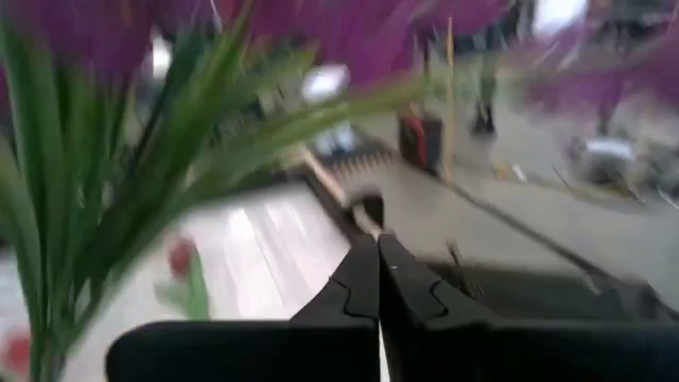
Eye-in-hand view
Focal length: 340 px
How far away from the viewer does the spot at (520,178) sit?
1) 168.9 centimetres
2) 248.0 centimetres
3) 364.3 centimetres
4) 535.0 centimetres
2
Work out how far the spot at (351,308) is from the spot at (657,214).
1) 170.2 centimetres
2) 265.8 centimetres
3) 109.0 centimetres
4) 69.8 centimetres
2
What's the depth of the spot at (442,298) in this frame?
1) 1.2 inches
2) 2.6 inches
2
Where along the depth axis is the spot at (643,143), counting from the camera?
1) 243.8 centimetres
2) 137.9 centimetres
1
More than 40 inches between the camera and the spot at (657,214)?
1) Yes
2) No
1
